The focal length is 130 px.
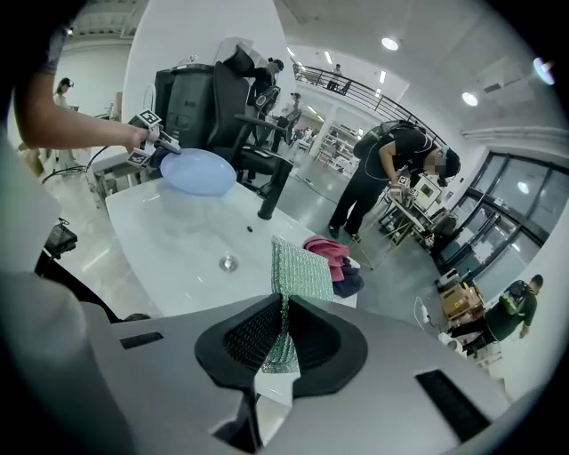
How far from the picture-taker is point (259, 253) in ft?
1.098

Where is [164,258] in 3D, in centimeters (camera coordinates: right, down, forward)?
(-25.8, 5.9, 23.0)

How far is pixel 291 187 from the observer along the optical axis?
6.452 feet

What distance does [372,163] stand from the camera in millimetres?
987

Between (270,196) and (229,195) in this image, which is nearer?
(270,196)

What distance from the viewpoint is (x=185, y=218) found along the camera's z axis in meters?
0.312

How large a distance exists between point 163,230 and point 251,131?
0.706 metres

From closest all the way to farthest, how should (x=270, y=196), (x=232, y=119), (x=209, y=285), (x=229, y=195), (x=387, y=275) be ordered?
(x=209, y=285)
(x=270, y=196)
(x=229, y=195)
(x=232, y=119)
(x=387, y=275)

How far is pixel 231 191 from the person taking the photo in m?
0.439

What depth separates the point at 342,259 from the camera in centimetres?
33.9

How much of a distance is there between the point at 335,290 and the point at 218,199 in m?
0.427

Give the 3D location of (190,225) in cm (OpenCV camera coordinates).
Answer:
(-24.3, -1.4, 30.7)

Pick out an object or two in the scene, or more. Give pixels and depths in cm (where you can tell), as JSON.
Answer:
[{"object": "scrubber", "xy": [300, 275]}, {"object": "plate", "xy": [198, 171], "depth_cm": 39.8}]

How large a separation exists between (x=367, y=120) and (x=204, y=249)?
21.027ft

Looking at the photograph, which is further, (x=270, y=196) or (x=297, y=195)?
(x=297, y=195)

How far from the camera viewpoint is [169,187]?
13.46 inches

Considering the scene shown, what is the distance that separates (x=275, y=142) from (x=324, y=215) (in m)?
2.387

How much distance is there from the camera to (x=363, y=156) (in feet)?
3.436
